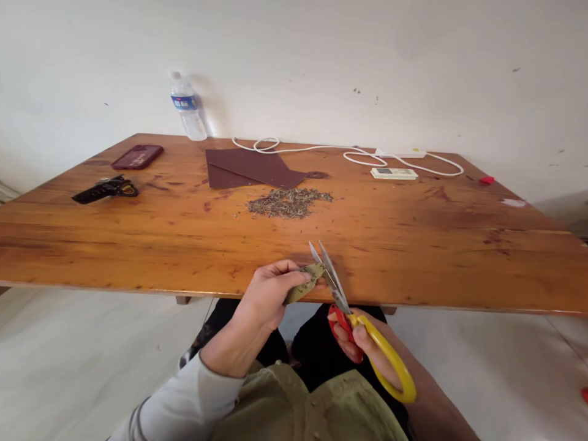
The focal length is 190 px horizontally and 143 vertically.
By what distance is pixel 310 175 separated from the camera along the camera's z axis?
0.531 meters

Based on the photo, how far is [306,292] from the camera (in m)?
0.244

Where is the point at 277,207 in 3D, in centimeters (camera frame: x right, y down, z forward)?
(-3.6, -3.9, 41.9)

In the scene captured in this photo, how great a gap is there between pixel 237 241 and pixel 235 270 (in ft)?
0.237

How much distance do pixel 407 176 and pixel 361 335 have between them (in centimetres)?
52.6

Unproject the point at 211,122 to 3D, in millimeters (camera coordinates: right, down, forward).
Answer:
(-277, -438, 645)

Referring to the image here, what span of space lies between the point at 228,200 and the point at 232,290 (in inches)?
9.95

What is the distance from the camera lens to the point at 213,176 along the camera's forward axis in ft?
1.629

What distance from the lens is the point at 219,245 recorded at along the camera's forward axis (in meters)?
0.337

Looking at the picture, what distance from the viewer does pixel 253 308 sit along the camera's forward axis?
0.199m

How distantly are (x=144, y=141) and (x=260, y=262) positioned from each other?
68.6 centimetres

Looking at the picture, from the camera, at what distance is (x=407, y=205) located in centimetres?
45.6

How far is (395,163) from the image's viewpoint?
2.009 ft

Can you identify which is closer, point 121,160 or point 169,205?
point 169,205

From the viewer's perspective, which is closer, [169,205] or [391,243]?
[391,243]

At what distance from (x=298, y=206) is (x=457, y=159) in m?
0.643

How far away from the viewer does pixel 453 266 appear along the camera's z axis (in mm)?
338

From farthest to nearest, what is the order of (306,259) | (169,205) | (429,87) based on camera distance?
(429,87), (169,205), (306,259)

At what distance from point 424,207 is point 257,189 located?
0.402 m

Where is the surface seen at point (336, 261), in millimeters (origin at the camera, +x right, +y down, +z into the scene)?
(73, 93, 329)

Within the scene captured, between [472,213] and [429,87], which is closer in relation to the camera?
[472,213]

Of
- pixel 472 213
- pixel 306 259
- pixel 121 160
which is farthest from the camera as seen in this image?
pixel 121 160

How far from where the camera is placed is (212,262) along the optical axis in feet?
1.024
